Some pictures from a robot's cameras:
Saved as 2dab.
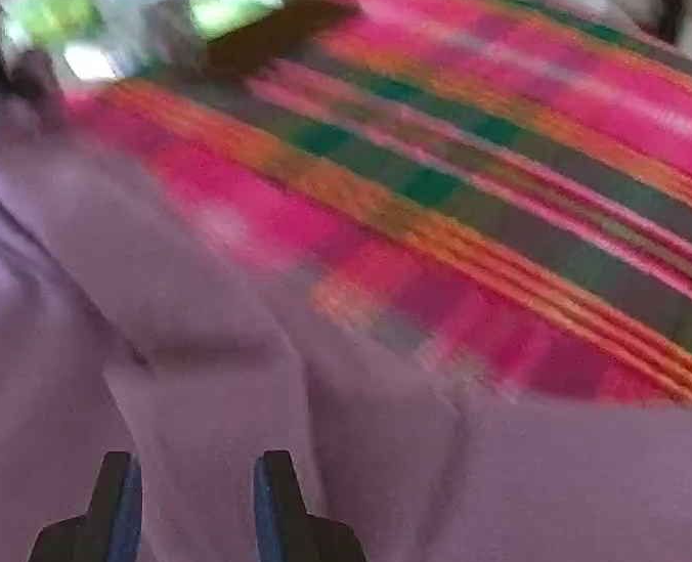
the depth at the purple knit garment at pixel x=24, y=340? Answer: 28.1cm
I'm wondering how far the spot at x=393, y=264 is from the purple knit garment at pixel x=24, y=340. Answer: 18.9cm
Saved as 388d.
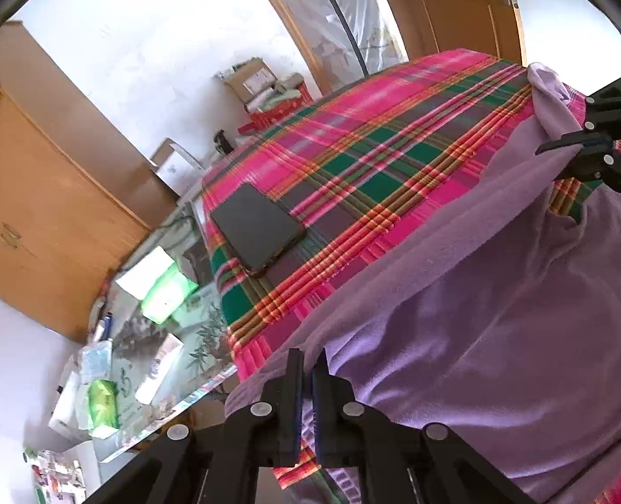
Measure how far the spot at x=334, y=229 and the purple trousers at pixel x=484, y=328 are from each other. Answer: 17.1cm
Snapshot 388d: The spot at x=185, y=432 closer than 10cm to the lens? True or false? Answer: True
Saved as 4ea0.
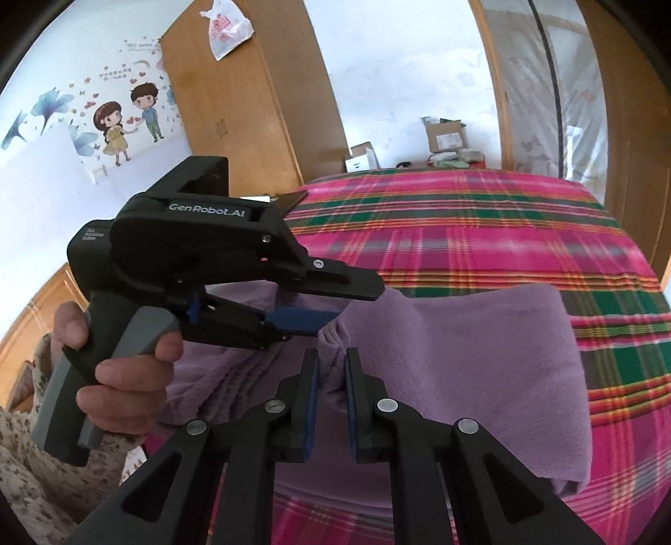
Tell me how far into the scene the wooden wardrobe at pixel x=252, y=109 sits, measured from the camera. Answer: 103.4cm
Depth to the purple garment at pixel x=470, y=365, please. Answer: 14.7cm
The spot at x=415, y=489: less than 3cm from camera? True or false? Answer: False
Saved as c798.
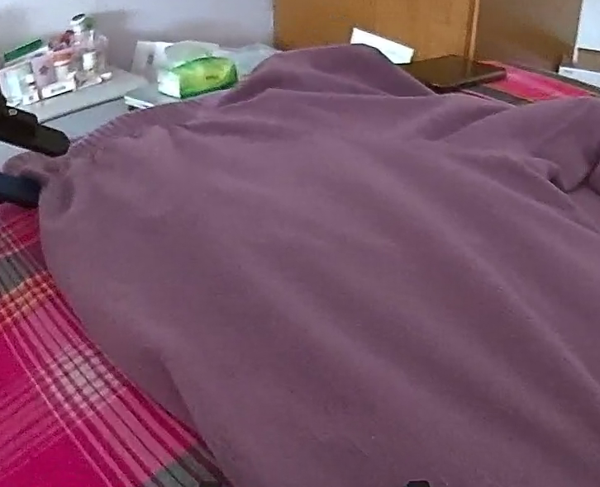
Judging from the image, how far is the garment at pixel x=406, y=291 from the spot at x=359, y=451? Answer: 6.3cm
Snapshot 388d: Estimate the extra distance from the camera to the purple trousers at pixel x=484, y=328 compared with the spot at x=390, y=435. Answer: 9.9cm
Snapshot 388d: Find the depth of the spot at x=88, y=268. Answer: 82.6cm
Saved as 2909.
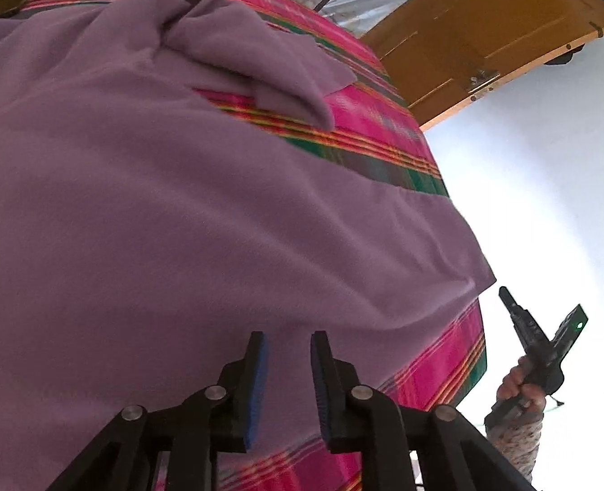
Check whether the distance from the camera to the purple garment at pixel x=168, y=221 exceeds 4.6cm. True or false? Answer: True
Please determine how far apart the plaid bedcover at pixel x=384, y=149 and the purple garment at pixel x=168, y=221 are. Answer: 25.4cm
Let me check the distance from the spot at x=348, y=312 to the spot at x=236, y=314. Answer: 6.7cm
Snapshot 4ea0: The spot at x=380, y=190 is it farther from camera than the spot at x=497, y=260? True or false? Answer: True
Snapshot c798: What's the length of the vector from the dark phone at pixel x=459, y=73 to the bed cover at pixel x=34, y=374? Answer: 51.3cm
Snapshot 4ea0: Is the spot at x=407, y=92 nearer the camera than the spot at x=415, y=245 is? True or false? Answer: False
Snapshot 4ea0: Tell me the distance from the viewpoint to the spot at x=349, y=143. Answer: 155.3cm
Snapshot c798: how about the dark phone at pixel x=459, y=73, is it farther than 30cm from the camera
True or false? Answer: True
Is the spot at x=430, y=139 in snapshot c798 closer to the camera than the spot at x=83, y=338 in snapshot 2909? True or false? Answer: False
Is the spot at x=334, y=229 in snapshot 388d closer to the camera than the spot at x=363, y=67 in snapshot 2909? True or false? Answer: True
